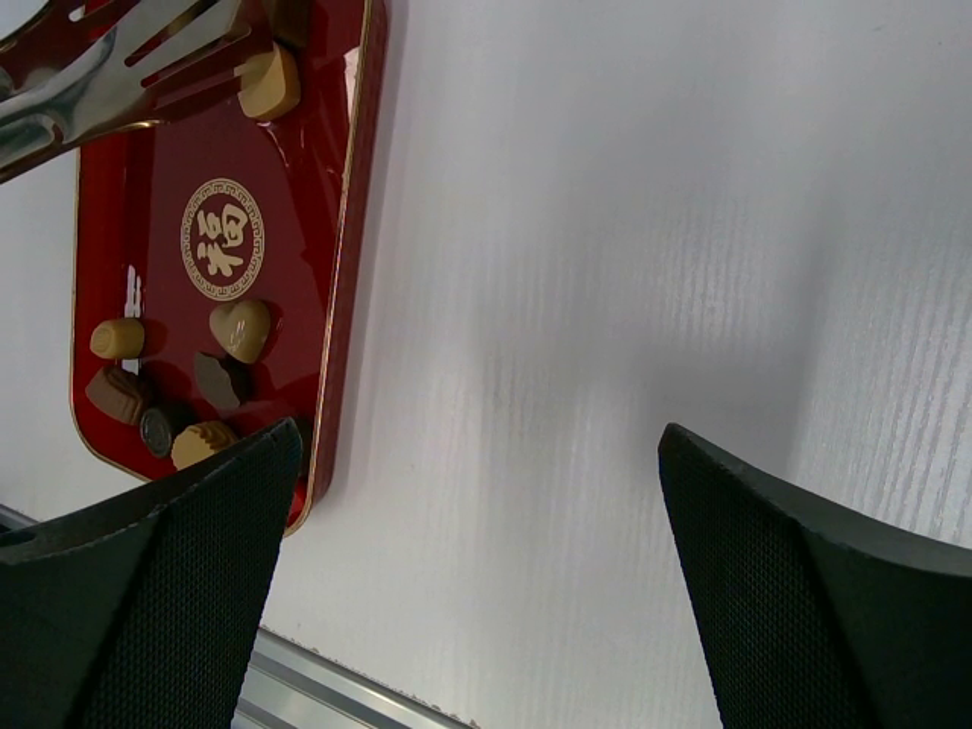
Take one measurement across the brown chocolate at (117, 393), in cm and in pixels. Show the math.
Physical span: about 2.3 cm
Opposite edges: (107, 413), (130, 372)
Span in the image = sqrt((130 - 107)^2 + (413 - 372)^2) = 47 px
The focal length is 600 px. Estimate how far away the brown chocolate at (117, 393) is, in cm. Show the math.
Depth = focal length * physical span / span in the image = 600 * 2.3 / 47 = 29.4 cm
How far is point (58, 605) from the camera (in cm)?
6.7
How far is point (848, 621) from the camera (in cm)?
7.2
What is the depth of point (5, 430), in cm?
38.2
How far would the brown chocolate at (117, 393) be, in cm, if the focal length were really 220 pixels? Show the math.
Depth = focal length * physical span / span in the image = 220 * 2.3 / 47 = 10.8 cm
